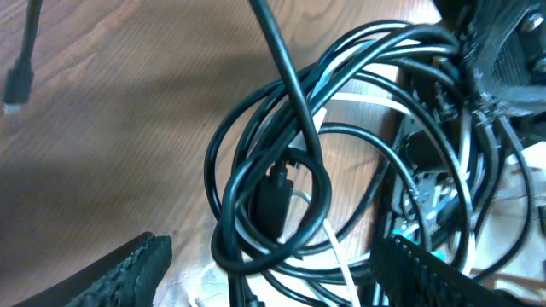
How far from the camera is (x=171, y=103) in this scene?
0.31m

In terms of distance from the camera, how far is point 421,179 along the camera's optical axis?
361 mm

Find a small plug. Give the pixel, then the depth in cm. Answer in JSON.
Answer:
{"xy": [17, 89], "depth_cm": 25.3}

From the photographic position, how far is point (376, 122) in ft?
1.40

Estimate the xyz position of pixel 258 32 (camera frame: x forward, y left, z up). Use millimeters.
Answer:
(393, 23, 172)

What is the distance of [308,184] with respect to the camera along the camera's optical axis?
34.0 centimetres

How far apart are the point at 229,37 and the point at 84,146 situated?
0.722 ft

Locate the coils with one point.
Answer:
[321,189]

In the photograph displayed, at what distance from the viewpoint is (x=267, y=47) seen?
0.39 metres

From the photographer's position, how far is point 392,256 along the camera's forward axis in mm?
95

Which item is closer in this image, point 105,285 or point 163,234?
point 105,285

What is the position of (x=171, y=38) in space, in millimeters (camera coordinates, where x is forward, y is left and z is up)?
(334, 127, 140)

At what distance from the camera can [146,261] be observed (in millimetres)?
86

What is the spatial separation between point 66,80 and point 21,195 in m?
0.12

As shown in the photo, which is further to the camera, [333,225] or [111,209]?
[333,225]

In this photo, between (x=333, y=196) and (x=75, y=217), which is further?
(x=333, y=196)

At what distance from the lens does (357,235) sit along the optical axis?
343mm

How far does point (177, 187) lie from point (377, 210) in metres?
0.25
